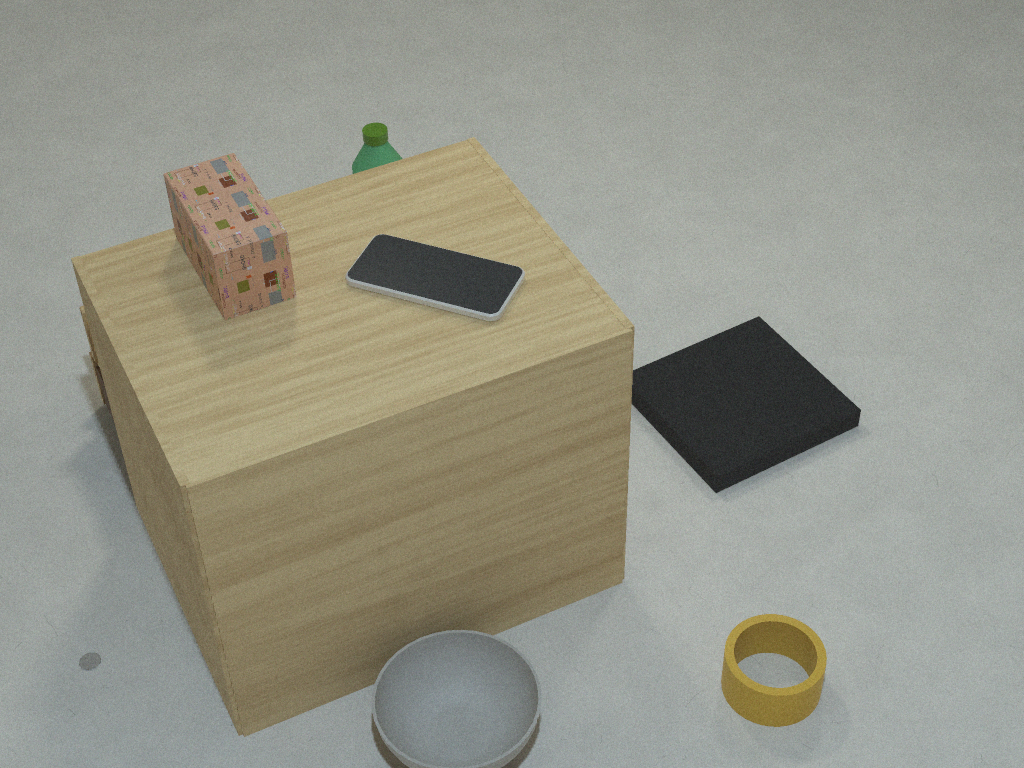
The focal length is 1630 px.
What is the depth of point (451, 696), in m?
1.516
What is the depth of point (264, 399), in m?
1.337
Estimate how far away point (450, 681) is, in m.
1.519
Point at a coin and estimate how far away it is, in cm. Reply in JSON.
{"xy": [90, 661], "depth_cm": 156.0}
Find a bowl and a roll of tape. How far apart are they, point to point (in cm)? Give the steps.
Bowl: at (456, 701), depth ≈ 151.4 cm
Roll of tape: at (781, 642), depth ≈ 153.9 cm
Difference in the image plane ≈ 31.1 cm
Depth difference = 153.9 − 151.4 = 2.5 cm
Total distance = √(difference in the image plane² + depth difference²) = √(31.1² + 2.5²) = 31.2 cm
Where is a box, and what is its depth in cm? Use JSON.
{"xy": [740, 403], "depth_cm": 176.5}
